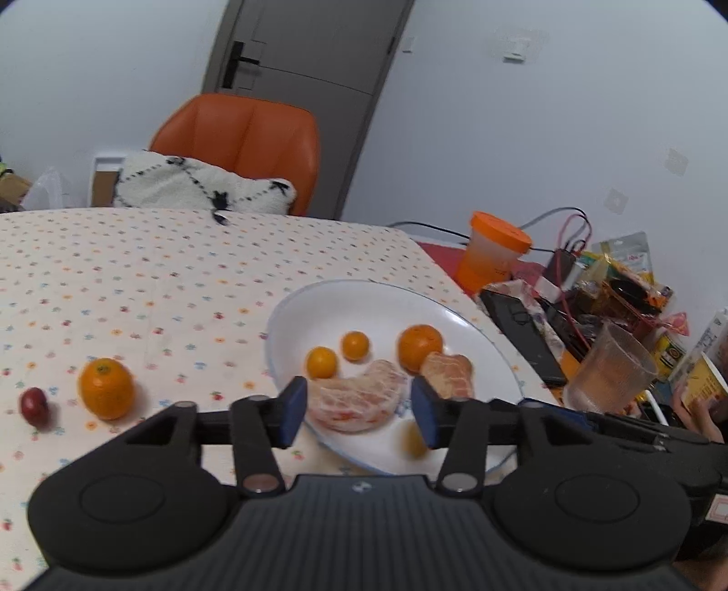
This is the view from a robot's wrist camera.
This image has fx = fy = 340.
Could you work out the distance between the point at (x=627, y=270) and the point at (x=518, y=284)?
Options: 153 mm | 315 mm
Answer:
315 mm
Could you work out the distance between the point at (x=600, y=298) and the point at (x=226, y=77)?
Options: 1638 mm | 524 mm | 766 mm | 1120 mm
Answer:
1638 mm
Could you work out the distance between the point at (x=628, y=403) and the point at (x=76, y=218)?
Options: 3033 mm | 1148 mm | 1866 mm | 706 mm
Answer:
706 mm
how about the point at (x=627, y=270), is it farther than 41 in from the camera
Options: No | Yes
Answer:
No
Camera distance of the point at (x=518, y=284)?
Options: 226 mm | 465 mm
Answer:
465 mm
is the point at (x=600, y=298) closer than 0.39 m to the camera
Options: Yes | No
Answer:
No
